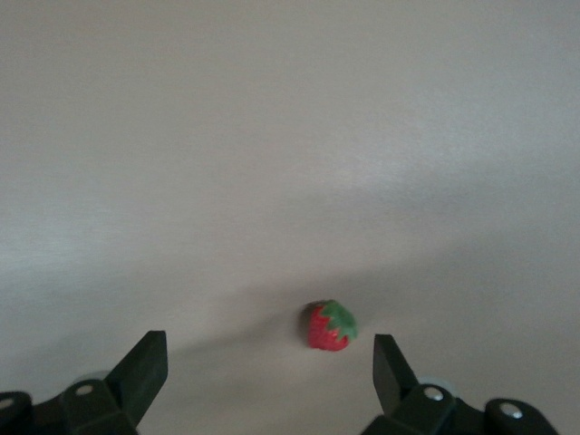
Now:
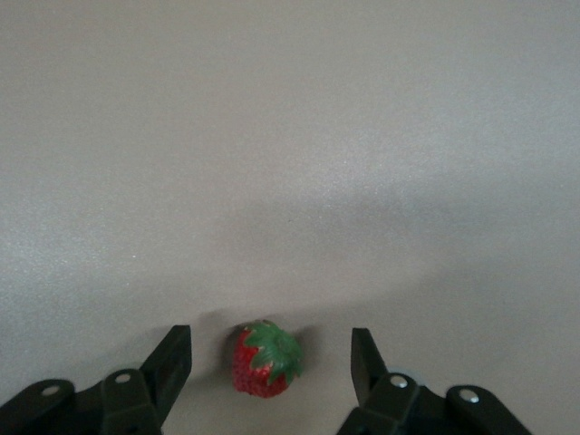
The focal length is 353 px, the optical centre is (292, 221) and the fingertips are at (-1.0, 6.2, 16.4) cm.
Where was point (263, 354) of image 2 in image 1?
[333, 322]
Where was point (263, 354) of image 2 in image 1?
[333, 322]
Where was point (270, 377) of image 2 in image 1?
[338, 338]
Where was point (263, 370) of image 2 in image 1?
[333, 332]
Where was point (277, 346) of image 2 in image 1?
[342, 317]
